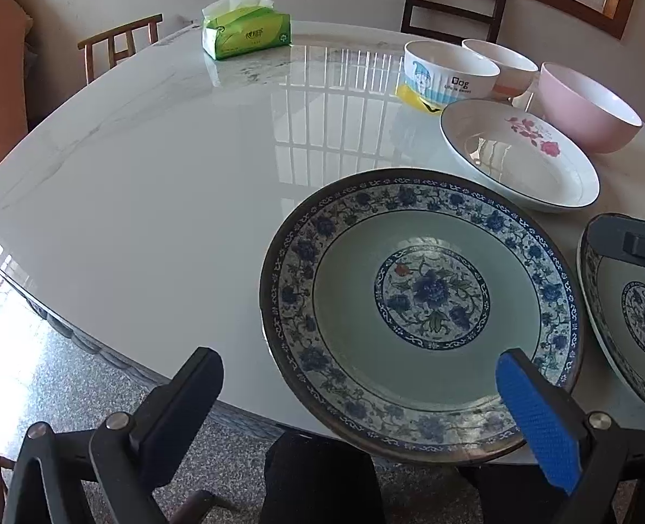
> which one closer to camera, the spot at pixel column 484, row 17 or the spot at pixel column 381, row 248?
the spot at pixel column 381, row 248
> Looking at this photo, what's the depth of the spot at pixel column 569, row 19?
693 millimeters
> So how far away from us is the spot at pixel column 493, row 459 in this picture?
117 millimeters
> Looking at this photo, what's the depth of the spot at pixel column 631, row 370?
143 millimeters
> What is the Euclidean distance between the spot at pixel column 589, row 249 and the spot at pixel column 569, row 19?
1178 millimeters
